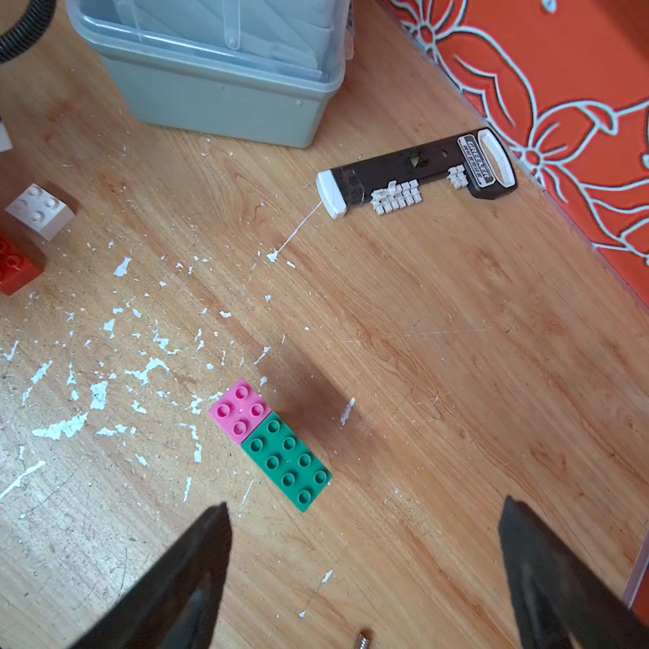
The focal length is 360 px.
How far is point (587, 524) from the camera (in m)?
0.434
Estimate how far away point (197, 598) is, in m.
0.081
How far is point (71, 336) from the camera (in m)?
0.322
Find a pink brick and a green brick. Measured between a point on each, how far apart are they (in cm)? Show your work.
Pink brick: pixel (240, 407), depth: about 26.0 cm
Green brick: pixel (288, 461), depth: about 26.1 cm
Difference in the image plane: about 4.9 cm
Depth difference = 26.1 - 26.0 = 0.1 cm
Distance = sqrt(difference in the image plane^2 + depth difference^2) = sqrt(4.9^2 + 0.1^2) = 4.9 cm
